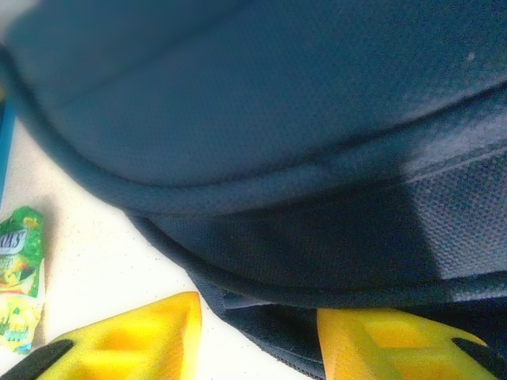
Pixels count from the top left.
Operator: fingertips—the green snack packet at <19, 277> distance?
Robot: Roughly 368 mm
